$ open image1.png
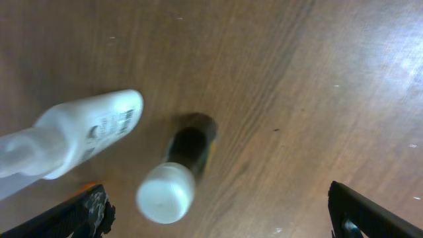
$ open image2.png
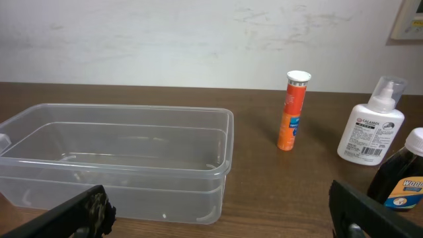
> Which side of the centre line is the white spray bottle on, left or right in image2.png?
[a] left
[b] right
b
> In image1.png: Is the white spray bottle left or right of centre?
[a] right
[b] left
b
